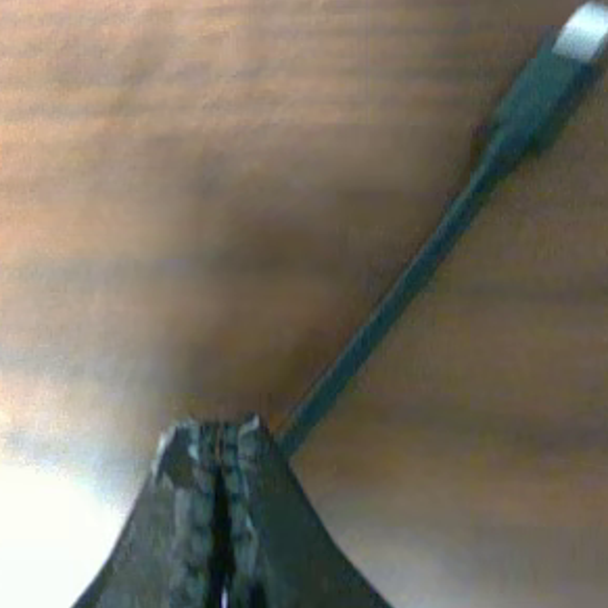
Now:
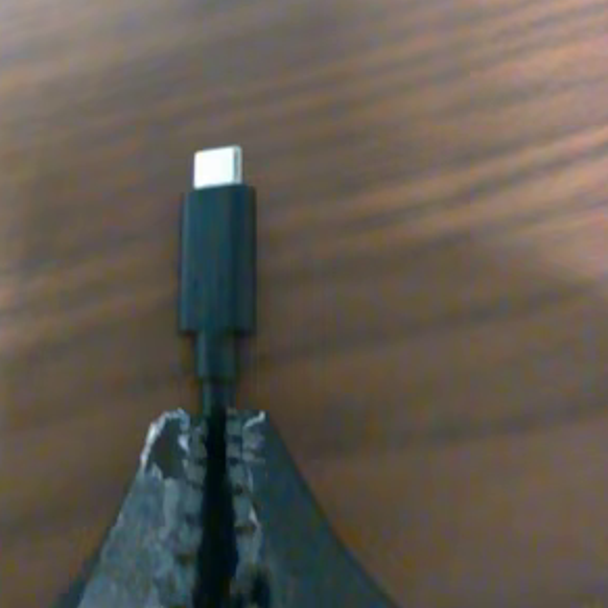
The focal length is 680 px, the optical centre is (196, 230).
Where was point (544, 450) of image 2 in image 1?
[499, 317]
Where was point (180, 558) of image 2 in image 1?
on the gripper
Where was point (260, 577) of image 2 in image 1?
on the gripper
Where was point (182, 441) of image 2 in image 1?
on the gripper
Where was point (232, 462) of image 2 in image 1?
on the gripper
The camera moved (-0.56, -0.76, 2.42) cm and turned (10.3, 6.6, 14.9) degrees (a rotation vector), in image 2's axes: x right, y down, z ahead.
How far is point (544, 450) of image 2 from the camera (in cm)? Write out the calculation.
In image 1: (499, 317)
Lens distortion: small
With the camera's turn undone = (499, 317) rotated by (-10.3, -6.6, -14.9) degrees = (445, 366)
Parallax in x = 445 - 544 = -99 px
Pixels from centre = 445 - 196 = 249 px
Depth = (focal length · move right - pixels from centre · move ahead) / parallax = (680 · (-0.56) - 249 · 2.42) / (-99) = (-380.8 - 602.58) / (-99) = -983.38 / (-99) = 9.9 cm
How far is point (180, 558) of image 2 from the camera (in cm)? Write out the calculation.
In image 1: it moves with the camera, so can't triangulate
Estimated depth ≈ 6.1 cm
